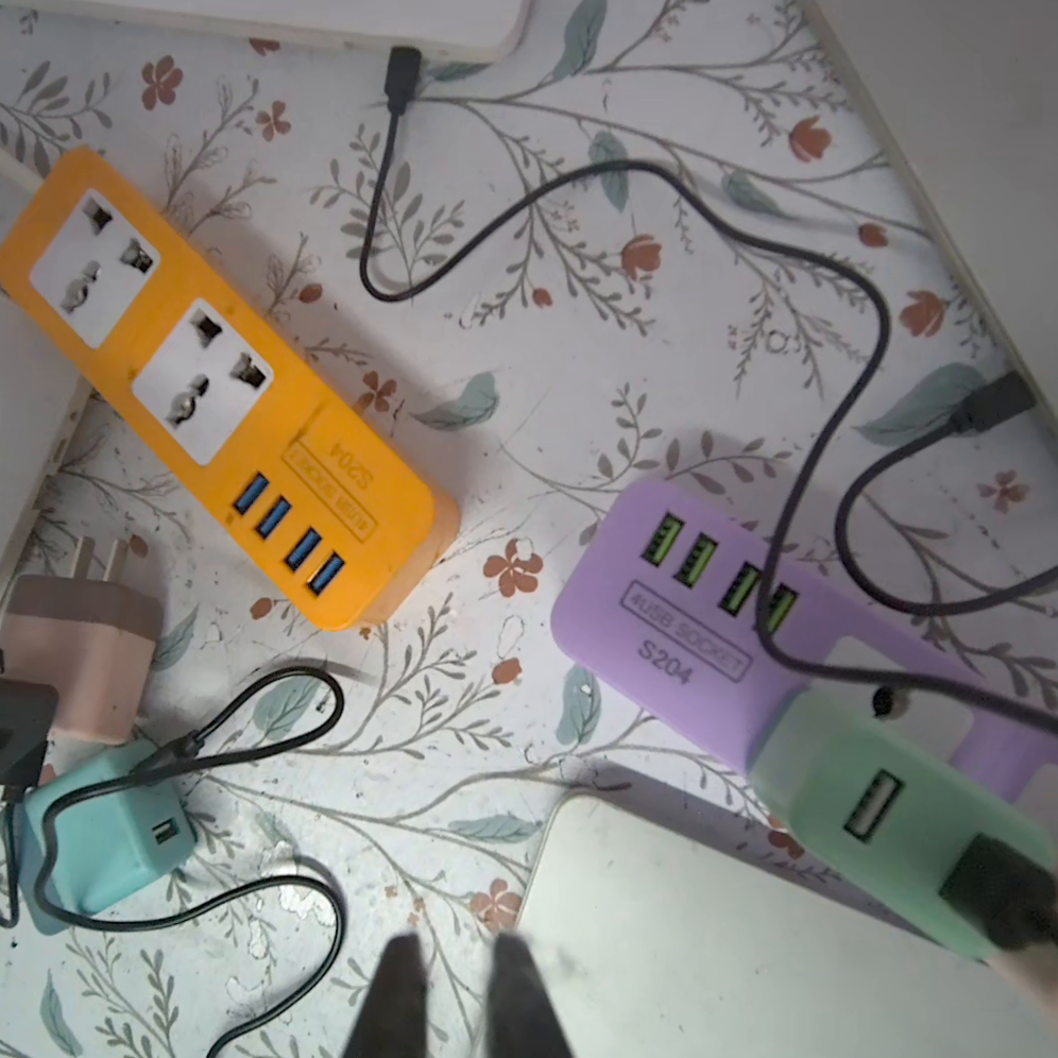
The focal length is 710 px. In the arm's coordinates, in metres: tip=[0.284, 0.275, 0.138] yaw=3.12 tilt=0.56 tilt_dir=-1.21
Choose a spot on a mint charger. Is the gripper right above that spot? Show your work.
Mint charger: at (882, 825)
Where the gripper would land: (552, 782)
Error right in the image: about 0.067 m
Error up in the image: about 0.011 m (measured in the arm's xy plane; from this camera angle, the point appears below the landing spot)
Image right, in the arm's axes = (cos(yaw), sin(yaw)) = (cos(3.12), sin(3.12)) = (-1.000, 0.022)
Image up, in the arm's axes = (-sin(yaw), cos(yaw)) = (-0.022, -1.000)
Move = error right * image right + error up * image up = 0.067 * (-1.000, 0.022) + 0.011 * (-0.022, -1.000) = (-0.067, -0.010) m
Target = tip + move = (0.284, 0.275) + (-0.067, -0.010) = (0.217, 0.265) m
Distance to move = sqrt((-0.067)^2 + (-0.010)^2) = 0.068 m
Lined up (within 0.02 m)? 0.068 >= 0.02, so no
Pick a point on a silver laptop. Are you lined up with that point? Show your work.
Silver laptop: at (770, 1033)
Where the gripper would land: (552, 782)
Error right in the image: about 0.060 m
Error up in the image: about -0.058 m
Image right, in the arm's axes = (cos(yaw), sin(yaw)) = (cos(3.12), sin(3.12)) = (-1.000, 0.022)
Image up, in the arm's axes = (-sin(yaw), cos(yaw)) = (-0.022, -1.000)
Move = error right * image right + error up * image up = 0.060 * (-1.000, 0.022) + (-0.058) * (-0.022, -1.000) = (-0.059, 0.059) m
Target = tip + move = (0.284, 0.275) + (-0.059, 0.059) = (0.225, 0.334) m
Distance to move = sqrt((-0.059)^2 + 0.059^2) = 0.083 m
Lined up (within 0.02 m)? 0.083 >= 0.02, so no
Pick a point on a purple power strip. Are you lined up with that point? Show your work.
Purple power strip: at (659, 634)
Where the gripper would land: (552, 782)
Error right in the image: about 0.030 m
Error up in the image: about 0.043 m
Image right, in the arm's axes = (cos(yaw), sin(yaw)) = (cos(3.12), sin(3.12)) = (-1.000, 0.022)
Image up, in the arm's axes = (-sin(yaw), cos(yaw)) = (-0.022, -1.000)
Move = error right * image right + error up * image up = 0.030 * (-1.000, 0.022) + 0.043 * (-0.022, -1.000) = (-0.031, -0.042) m
Target = tip + move = (0.284, 0.275) + (-0.031, -0.042) = (0.253, 0.233) m
Distance to move = sqrt((-0.031)^2 + (-0.042)^2) = 0.052 m
Lined up (within 0.02 m)? 0.052 >= 0.02, so no
